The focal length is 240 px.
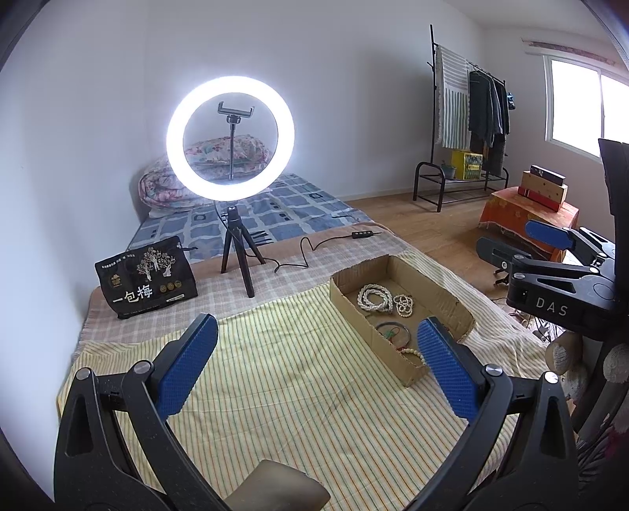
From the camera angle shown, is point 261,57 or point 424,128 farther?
point 424,128

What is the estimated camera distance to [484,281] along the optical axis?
100.0cm

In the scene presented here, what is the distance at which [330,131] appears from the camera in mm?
1699

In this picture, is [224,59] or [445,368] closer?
[445,368]

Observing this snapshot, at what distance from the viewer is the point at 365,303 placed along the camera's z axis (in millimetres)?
472

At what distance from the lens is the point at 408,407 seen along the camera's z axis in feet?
0.911

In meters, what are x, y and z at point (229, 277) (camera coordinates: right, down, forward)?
(-0.216, 0.074, 0.584)

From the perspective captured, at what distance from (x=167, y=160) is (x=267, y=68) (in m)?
0.957

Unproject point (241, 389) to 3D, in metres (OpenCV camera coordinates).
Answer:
(-0.114, 0.219, 0.316)

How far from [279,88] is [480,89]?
1.802 meters

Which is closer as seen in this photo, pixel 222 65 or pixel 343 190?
pixel 222 65

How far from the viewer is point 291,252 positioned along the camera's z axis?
683 millimetres

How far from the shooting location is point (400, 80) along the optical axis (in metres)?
1.666

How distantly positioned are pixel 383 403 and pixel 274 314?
0.269 metres

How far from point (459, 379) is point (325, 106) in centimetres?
188.2

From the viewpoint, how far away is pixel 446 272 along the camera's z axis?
0.551 metres

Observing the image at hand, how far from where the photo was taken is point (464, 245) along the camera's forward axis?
132.8 centimetres

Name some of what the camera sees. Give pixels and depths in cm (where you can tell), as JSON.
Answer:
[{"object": "white bead necklace", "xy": [372, 299]}, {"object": "thin bangle", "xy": [393, 332]}, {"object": "bead bracelet", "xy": [410, 352]}, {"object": "black bag", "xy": [145, 283], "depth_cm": 44.4}, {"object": "striped sheet", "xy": [282, 393], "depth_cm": 31.4}, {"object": "smaller bead coil", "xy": [404, 305], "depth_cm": 46.2}]
